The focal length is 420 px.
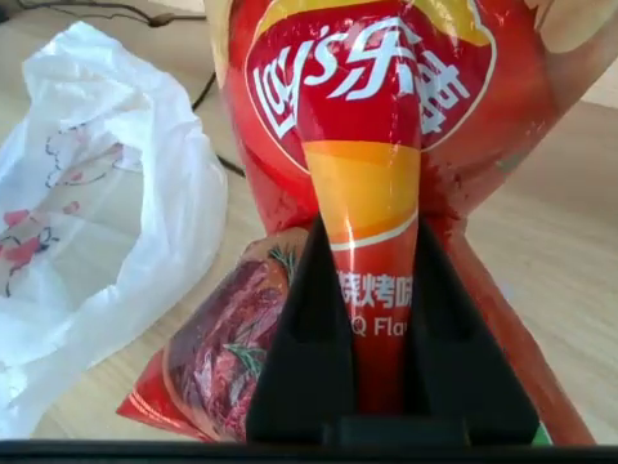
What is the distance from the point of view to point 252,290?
0.362ft

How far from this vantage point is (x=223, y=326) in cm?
10.9

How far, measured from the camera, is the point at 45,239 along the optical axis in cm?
36.0

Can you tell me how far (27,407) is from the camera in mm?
256

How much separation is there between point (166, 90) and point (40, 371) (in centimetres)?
24.0

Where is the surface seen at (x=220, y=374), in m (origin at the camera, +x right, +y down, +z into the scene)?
(-0.021, 0.035, 0.104)

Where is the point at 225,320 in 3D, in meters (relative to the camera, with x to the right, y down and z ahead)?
(-0.021, 0.023, 0.110)

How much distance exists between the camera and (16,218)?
38.2cm

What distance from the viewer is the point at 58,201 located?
0.384 m

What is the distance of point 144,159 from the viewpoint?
0.304 meters

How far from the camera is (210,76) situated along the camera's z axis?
1.636ft

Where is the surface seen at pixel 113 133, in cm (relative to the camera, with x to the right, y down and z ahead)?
(-18.5, -9.4, 41.1)

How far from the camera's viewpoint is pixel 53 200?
0.386 metres

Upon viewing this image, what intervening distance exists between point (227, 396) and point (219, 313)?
0.071 feet
